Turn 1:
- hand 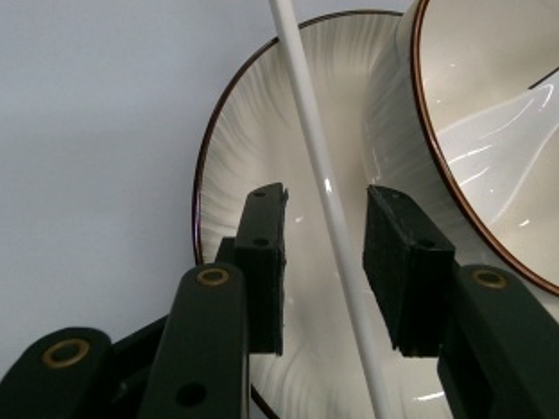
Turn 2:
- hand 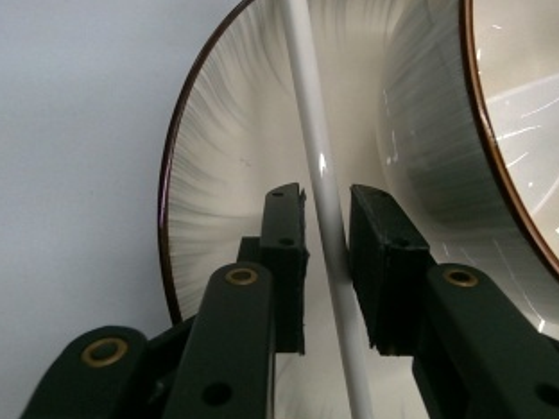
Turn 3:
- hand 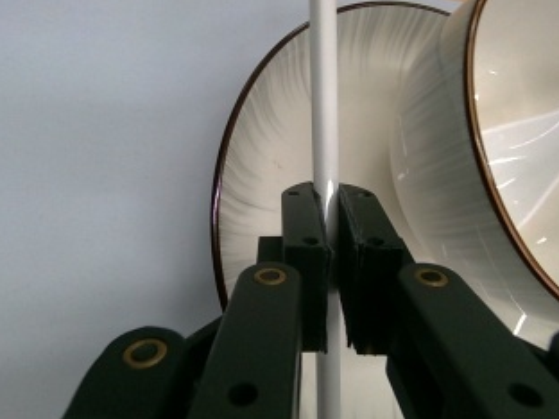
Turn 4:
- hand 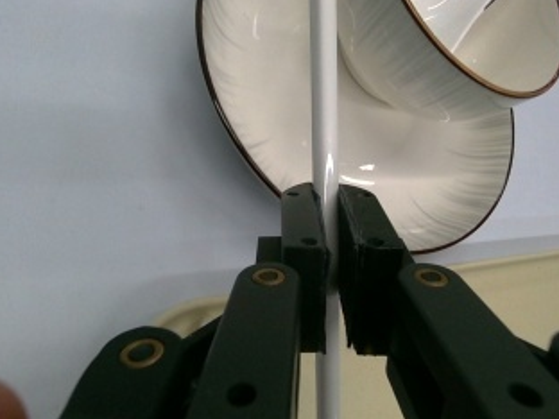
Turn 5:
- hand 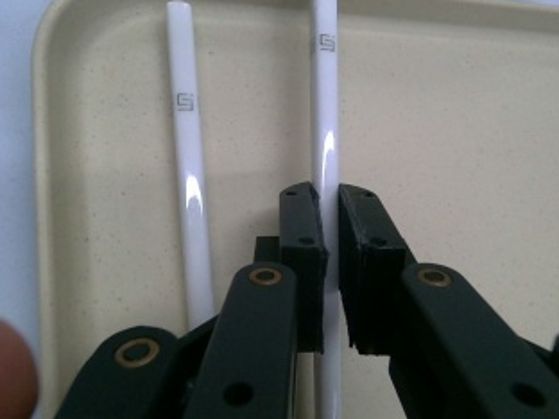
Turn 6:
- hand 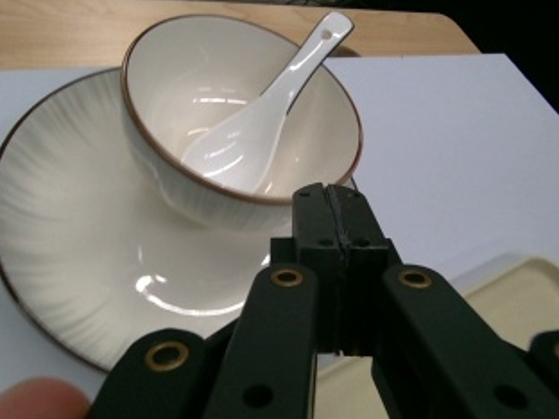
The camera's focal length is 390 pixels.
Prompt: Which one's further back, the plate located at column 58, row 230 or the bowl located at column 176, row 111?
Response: the bowl

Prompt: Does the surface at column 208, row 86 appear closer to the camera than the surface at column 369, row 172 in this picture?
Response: yes

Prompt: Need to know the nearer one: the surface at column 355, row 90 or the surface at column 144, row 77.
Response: the surface at column 144, row 77

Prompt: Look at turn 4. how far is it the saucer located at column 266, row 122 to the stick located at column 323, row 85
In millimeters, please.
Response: 83 mm

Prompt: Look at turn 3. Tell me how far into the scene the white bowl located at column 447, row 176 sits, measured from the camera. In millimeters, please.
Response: 102 mm

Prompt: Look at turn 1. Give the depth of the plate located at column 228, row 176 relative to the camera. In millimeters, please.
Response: 137 mm

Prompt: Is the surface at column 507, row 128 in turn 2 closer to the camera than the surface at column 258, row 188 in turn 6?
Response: yes

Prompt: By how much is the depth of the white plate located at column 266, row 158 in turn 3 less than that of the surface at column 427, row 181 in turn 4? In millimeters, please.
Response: 72 mm

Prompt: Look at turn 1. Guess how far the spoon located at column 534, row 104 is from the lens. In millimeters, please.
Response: 144 mm

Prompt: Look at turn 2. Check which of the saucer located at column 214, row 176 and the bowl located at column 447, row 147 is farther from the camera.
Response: the saucer

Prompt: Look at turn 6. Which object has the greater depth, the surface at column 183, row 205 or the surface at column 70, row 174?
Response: the surface at column 70, row 174

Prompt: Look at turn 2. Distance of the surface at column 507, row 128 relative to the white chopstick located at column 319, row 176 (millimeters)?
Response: 68 mm

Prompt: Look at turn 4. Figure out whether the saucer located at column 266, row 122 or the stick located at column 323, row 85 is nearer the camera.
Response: the stick

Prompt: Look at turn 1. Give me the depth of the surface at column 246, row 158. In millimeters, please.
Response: 145 mm

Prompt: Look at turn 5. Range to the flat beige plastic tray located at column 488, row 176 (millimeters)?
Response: 140 mm

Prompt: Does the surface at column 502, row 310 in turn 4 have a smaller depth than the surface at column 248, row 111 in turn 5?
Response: no

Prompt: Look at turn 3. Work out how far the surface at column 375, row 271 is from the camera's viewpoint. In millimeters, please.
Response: 77 mm

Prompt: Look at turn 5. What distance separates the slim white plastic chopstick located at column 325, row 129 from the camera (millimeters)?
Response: 101 mm

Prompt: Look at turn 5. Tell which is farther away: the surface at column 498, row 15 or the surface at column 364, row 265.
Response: the surface at column 498, row 15

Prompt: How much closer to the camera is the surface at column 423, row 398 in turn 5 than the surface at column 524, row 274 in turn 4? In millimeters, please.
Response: 173 mm

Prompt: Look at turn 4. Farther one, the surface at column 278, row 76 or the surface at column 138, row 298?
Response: the surface at column 278, row 76

